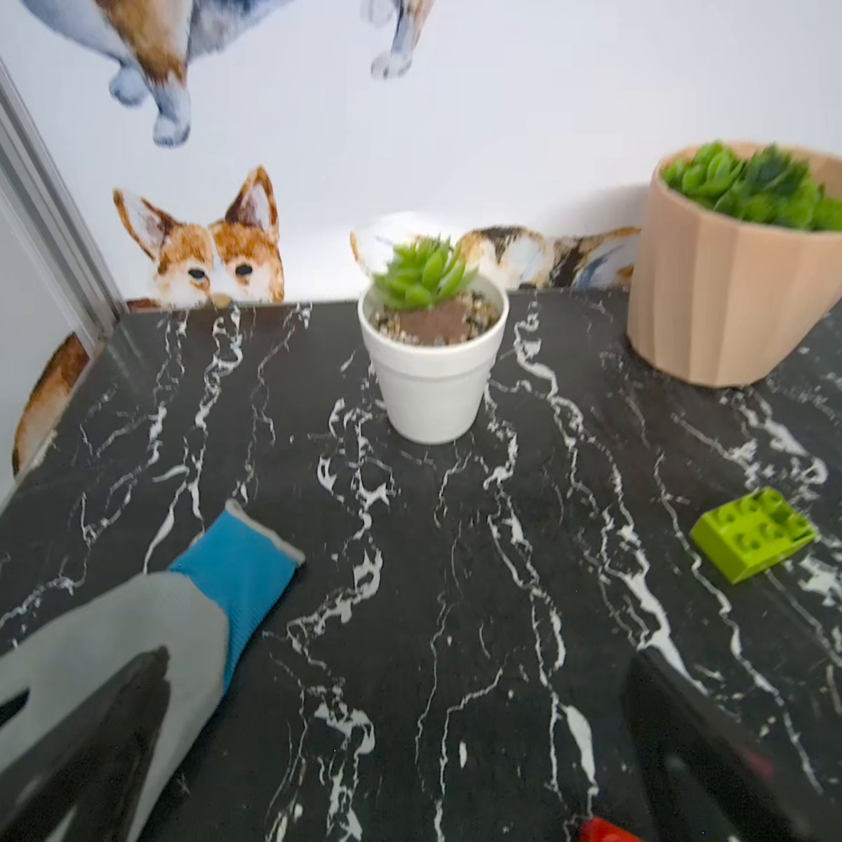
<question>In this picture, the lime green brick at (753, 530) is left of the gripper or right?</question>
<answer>right</answer>
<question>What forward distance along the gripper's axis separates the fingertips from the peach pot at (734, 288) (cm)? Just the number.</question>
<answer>22.4</answer>
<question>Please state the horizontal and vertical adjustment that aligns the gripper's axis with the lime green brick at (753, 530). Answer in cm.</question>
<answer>19.2 to the right / 8.0 down</answer>
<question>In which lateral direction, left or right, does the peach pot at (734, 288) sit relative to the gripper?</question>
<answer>right</answer>
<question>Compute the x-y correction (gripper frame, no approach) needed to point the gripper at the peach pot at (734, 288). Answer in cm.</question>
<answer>20.4 to the right / 2.2 up</answer>
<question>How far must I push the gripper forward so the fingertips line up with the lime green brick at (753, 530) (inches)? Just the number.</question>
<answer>5.4</answer>
